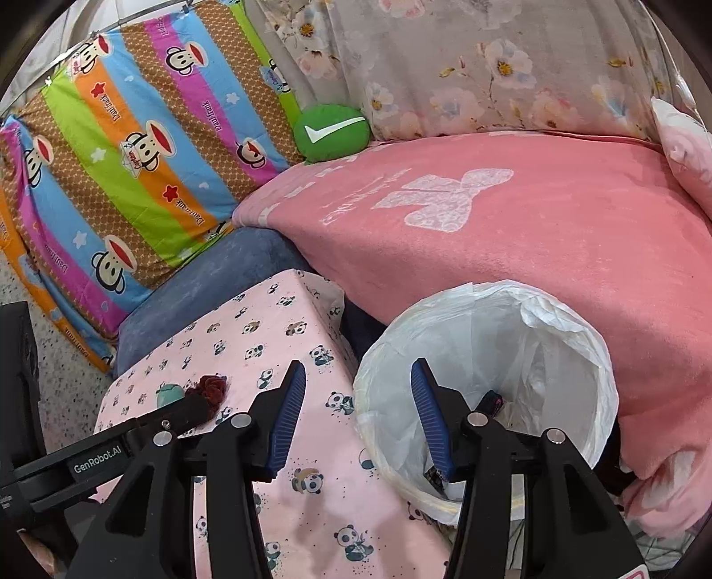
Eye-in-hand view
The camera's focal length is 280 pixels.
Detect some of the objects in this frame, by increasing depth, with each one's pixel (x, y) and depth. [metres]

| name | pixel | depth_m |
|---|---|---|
| white trash bin | [550, 367] | 0.260 |
| blue cushion | [245, 257] | 0.800 |
| green round pillow | [328, 132] | 1.083 |

